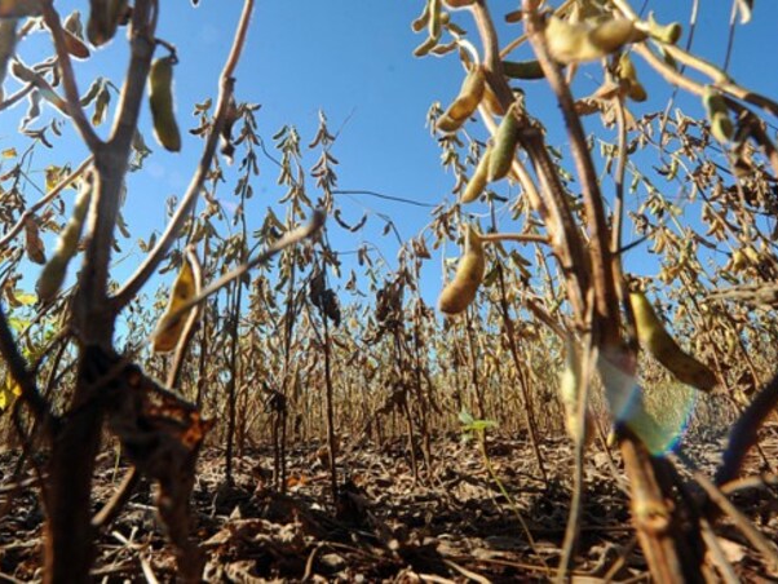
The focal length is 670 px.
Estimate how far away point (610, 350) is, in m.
0.22
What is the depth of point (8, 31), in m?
0.26
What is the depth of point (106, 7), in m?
0.24
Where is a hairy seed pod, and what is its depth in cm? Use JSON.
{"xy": [65, 247], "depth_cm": 24.3}
